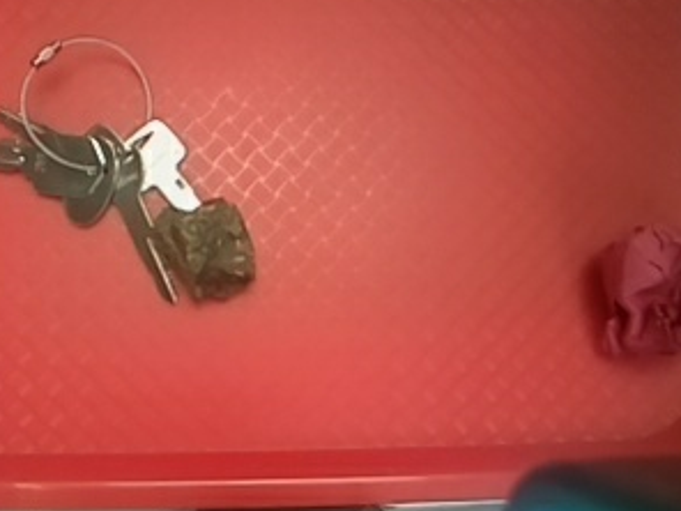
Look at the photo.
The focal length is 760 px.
What's the depth to the brown lumpy rock at pixel (x=219, y=249)? Use cm.
Answer: 26.7 cm
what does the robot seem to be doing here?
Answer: probably picking or sorting small items in a tray
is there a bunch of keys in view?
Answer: yes, on the left
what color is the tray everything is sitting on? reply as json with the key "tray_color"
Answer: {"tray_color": "red"}
